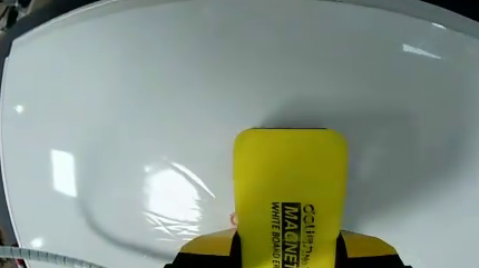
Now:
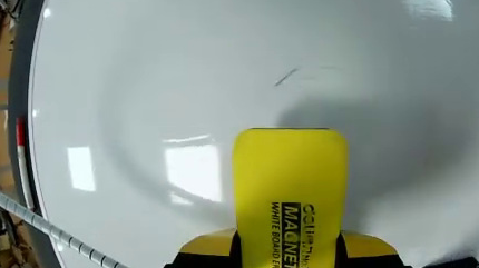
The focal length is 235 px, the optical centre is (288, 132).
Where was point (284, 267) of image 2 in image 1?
moved
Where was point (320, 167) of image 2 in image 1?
moved
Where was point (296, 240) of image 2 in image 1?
moved
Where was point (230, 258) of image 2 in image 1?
on the gripper
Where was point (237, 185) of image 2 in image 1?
moved
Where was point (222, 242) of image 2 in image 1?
on the gripper
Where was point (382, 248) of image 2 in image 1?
on the gripper
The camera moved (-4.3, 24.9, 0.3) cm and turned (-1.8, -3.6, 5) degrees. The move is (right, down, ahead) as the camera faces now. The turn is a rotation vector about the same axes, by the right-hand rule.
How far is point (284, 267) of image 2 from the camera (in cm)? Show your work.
Same point in image 1: it moved, so can't triangulate
Depth ≈ 9.2 cm
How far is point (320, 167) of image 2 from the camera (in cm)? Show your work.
Same point in image 1: it moved, so can't triangulate
Depth ≈ 9.1 cm
